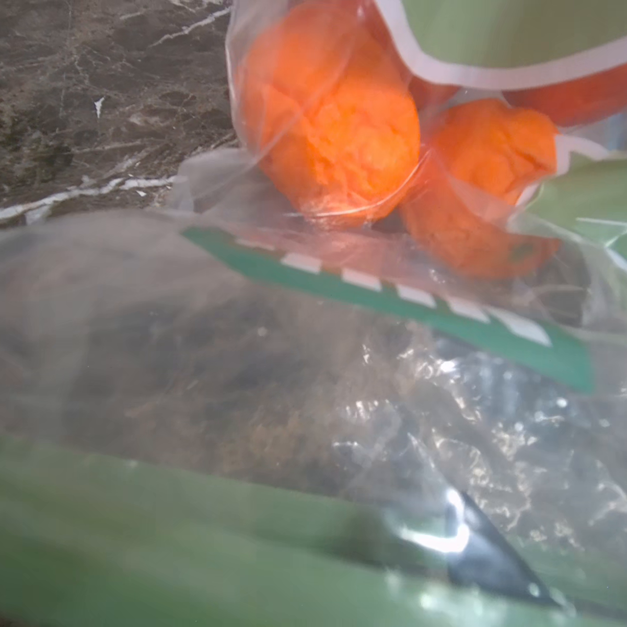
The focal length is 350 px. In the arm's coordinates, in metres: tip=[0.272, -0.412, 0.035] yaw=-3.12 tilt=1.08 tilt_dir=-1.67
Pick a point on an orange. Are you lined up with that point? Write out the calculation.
Orange: pixel (515, 151)
Spot straight below the gripper: (319, 520)
Offset right in the image ≈ 0.051 m
Offset up in the image ≈ 0.096 m
Image right, in the arm's axes = (cos(yaw), sin(yaw)) = (cos(-3.12), sin(-3.12)) = (-1.000, -0.022)
Image up, in the arm's axes = (-sin(yaw), cos(yaw)) = (0.022, -1.000)
Move = offset right × image right + offset up × image up = 0.051 × (-1.000, -0.022) + 0.096 × (0.022, -1.000) = (-0.049, -0.097) m
New position = tip + move = (0.272, -0.412) + (-0.049, -0.097) = (0.223, -0.509) m
Length of the move = √((-0.049)² + (-0.097)²) = 0.109 m
Lined up (within 0.02 m)? 0.109 ≥ 0.02, so no
